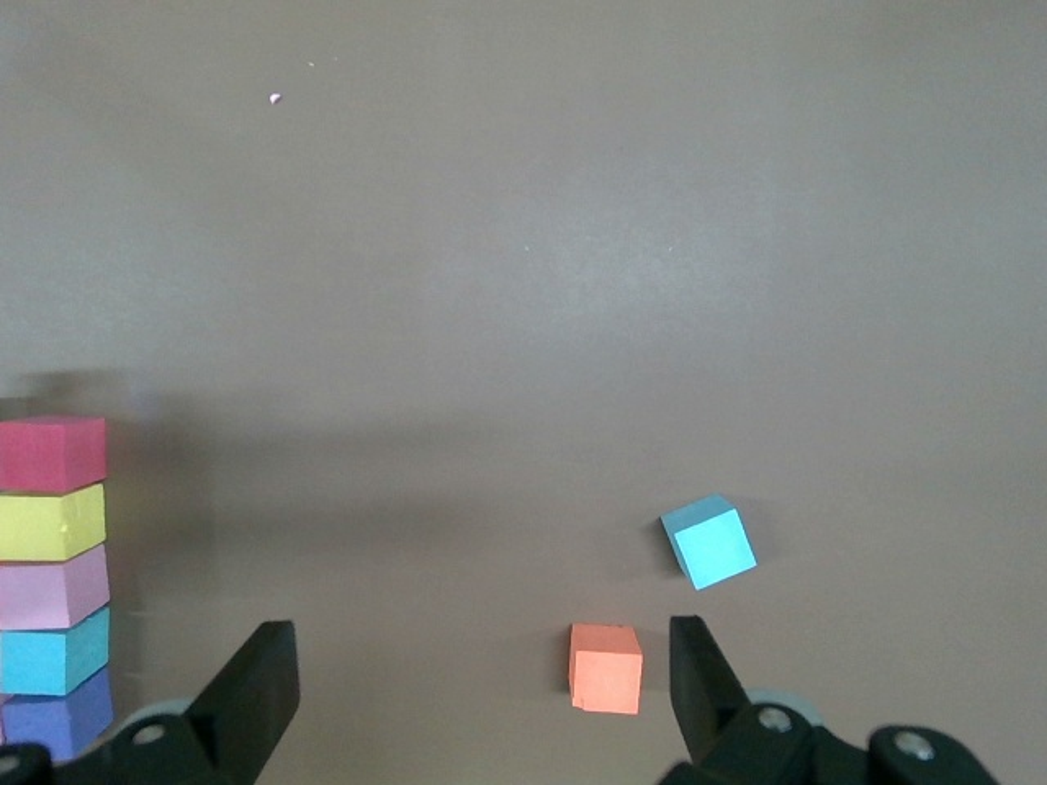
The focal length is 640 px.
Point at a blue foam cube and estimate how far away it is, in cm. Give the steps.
Pixel: (707, 532)
Endpoints: (693, 502), (725, 577)
Apparent span = √((725 − 693)² + (577 − 502)²) = 82 px
Actual span ≈ 7.6 cm
Distance = focal length × actual span ÷ apparent span = 640 × 7.6 ÷ 82 = 59.3 cm
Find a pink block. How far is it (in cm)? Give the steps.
Pixel: (44, 596)
Endpoints: (48, 563), (60, 629)
Apparent span = √((60 − 48)² + (629 − 563)²) = 67 px
Actual span ≈ 6.3 cm
Distance = focal length × actual span ÷ apparent span = 640 × 6.3 ÷ 67 = 60.2 cm
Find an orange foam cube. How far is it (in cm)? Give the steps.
Pixel: (606, 669)
Endpoints: (602, 712), (608, 626)
Apparent span = √((608 − 602)² + (712 − 626)²) = 86 px
Actual span ≈ 7.8 cm
Distance = focal length × actual span ÷ apparent span = 640 × 7.8 ÷ 86 = 58.0 cm
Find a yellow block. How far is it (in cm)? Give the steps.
Pixel: (41, 527)
Endpoints: (52, 496), (52, 560)
Apparent span = 560 − 496 = 64 px
Actual span ≈ 5.9 cm
Distance = focal length × actual span ÷ apparent span = 640 × 5.9 ÷ 64 = 59.0 cm
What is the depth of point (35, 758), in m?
0.093
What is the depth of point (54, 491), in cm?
56.1
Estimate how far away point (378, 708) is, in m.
0.645
